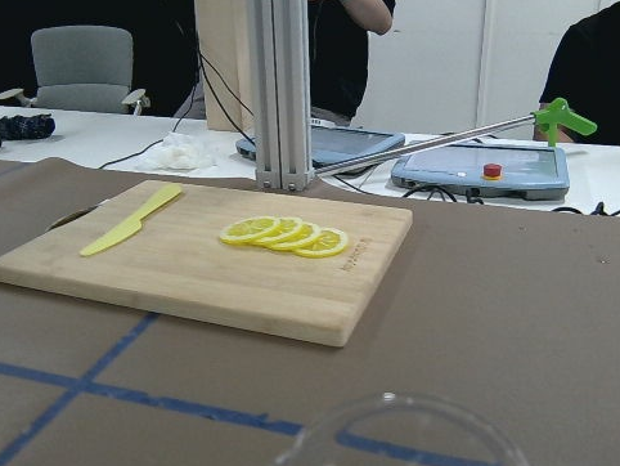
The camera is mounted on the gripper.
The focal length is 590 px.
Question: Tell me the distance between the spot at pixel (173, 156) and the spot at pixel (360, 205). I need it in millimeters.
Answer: 627 mm

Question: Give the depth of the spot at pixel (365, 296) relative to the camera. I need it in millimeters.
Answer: 474 mm

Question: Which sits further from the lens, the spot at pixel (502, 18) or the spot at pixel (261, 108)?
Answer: The spot at pixel (502, 18)

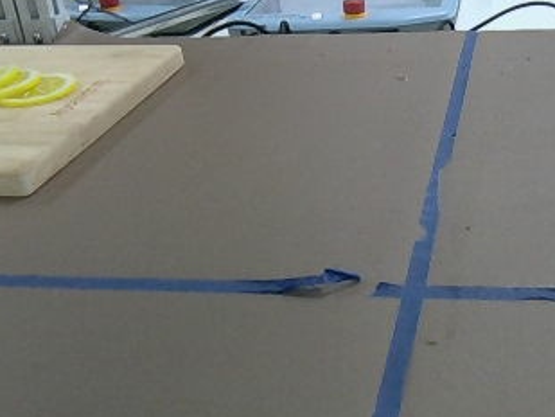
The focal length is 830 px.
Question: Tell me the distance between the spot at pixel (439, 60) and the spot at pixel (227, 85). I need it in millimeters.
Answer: 167 mm

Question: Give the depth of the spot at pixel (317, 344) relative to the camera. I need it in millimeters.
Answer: 349 mm

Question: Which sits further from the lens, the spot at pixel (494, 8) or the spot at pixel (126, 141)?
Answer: The spot at pixel (494, 8)

